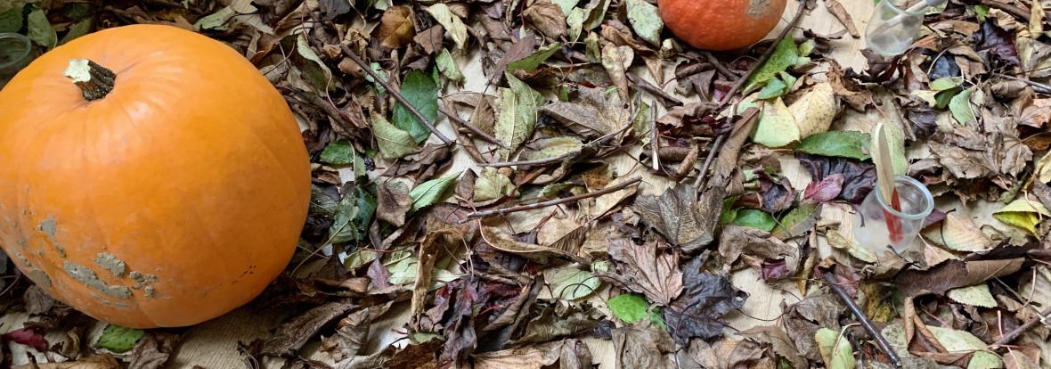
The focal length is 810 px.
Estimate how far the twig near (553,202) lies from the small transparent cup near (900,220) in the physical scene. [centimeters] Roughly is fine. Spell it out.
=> thirty centimetres
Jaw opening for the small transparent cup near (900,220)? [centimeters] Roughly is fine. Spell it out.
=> six centimetres
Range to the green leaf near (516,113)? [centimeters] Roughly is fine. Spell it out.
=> seventy-eight centimetres
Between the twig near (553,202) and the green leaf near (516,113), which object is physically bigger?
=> the twig
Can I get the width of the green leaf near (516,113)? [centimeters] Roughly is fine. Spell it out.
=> three centimetres
